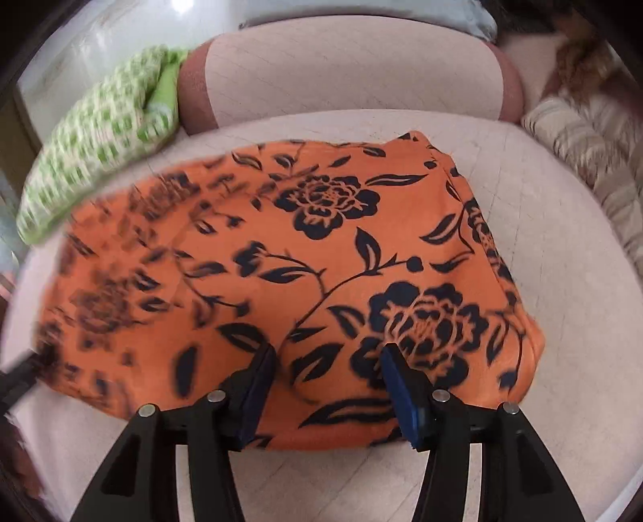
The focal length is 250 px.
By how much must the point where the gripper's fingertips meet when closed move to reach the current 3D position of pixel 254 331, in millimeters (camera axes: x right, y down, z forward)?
(-40, -10, 1)

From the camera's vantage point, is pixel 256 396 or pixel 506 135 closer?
pixel 256 396

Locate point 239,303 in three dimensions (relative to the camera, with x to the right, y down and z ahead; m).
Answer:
(-0.052, 0.012, 0.142)

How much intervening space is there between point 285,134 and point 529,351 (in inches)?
14.52

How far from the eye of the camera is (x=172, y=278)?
0.508 ft

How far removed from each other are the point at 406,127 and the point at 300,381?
1.195ft

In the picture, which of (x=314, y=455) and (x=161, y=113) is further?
(x=161, y=113)

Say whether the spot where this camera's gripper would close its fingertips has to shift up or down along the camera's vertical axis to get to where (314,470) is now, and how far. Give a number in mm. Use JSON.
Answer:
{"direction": "down", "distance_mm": 66}

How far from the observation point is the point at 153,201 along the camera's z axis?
0.21 m

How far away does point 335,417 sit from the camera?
3.89 inches

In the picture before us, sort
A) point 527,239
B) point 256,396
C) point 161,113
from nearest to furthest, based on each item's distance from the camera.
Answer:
point 256,396, point 527,239, point 161,113

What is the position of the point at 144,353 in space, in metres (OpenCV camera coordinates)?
(-0.112, 0.043, 0.118)

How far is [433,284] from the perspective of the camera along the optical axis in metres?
0.14

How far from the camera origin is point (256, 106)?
36.6cm

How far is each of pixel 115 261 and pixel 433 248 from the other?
0.27m

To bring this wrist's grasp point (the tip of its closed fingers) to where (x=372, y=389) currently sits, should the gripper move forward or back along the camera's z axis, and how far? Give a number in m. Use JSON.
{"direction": "back", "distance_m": 0.024}

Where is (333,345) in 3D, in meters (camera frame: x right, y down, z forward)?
(0.004, 0.032, 0.125)

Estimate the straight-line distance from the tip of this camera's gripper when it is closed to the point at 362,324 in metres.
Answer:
0.02

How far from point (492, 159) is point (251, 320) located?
354 mm

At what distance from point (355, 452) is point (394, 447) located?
0.02 metres

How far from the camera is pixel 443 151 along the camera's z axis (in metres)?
0.26

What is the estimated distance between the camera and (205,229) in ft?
0.56

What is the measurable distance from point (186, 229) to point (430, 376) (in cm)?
19.7

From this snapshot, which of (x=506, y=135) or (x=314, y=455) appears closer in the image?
(x=314, y=455)

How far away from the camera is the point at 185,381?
0.355 feet

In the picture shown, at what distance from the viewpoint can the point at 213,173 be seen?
21.6 cm

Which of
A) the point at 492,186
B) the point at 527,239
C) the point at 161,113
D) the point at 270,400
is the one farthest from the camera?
the point at 161,113
